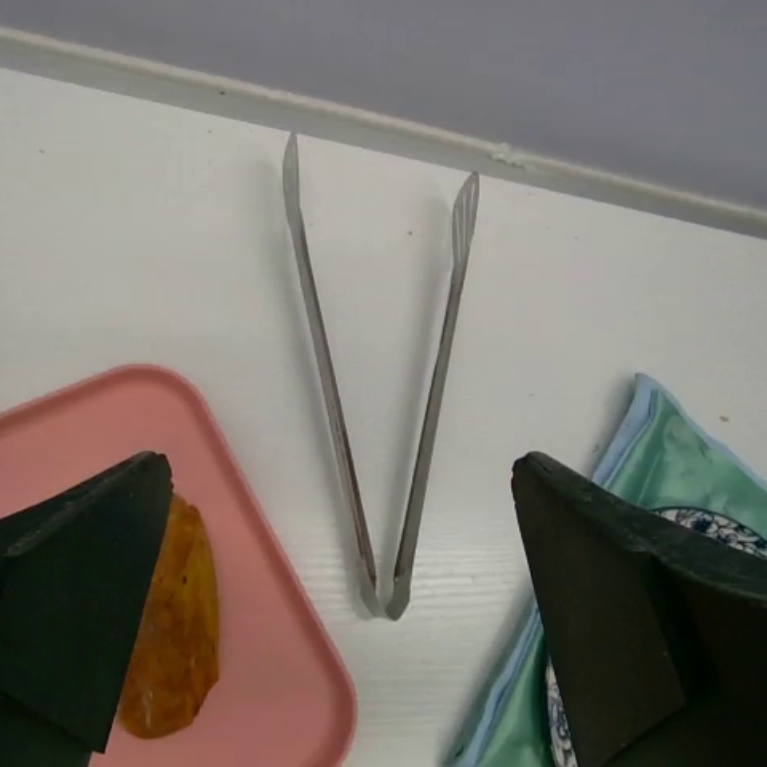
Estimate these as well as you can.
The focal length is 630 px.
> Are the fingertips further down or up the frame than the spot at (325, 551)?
up
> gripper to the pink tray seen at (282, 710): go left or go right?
left
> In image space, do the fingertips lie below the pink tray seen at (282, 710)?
no
